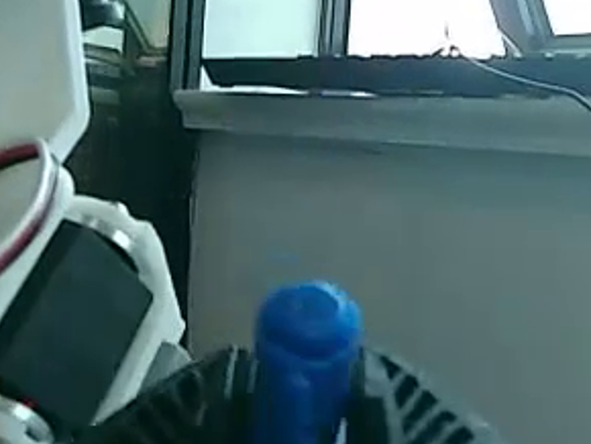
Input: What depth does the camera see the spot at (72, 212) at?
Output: 153 millimeters
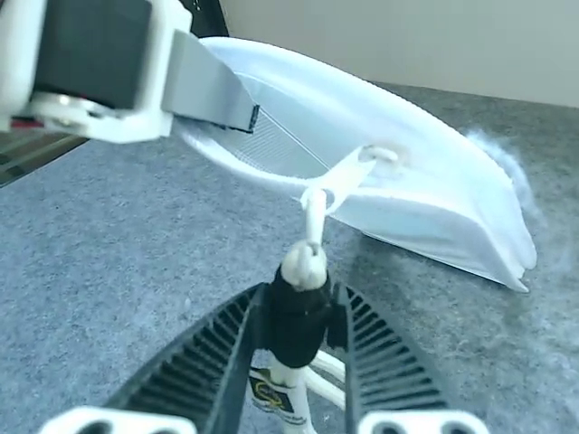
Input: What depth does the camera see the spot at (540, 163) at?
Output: 350 millimeters
